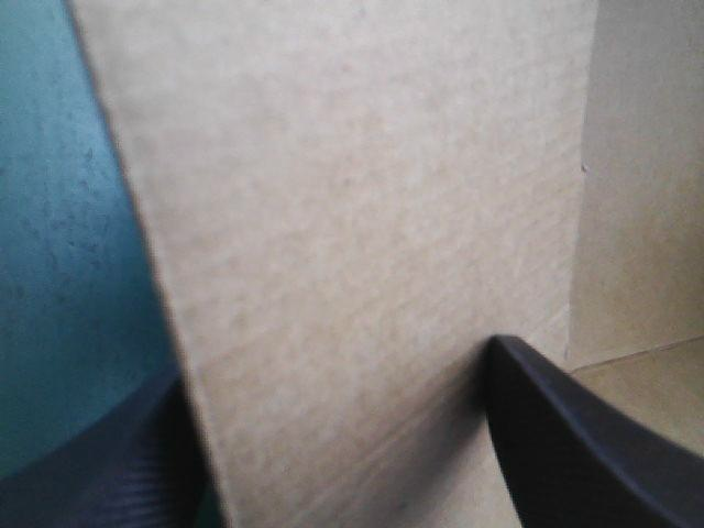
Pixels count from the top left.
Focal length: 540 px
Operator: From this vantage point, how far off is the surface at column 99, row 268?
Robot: The estimated depth of the surface at column 99, row 268 from the camera is 27.9 centimeters.
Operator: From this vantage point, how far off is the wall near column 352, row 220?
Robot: The estimated depth of the wall near column 352, row 220 from the camera is 8.1 centimeters.
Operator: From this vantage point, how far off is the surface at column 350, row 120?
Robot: The estimated depth of the surface at column 350, row 120 from the camera is 7.7 centimeters.
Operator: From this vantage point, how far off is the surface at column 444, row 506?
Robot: The estimated depth of the surface at column 444, row 506 from the camera is 12.1 centimeters.
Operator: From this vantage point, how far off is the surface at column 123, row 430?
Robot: The estimated depth of the surface at column 123, row 430 from the camera is 8.3 centimeters.
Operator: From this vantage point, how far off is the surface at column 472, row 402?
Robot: The estimated depth of the surface at column 472, row 402 from the camera is 12.0 centimeters.
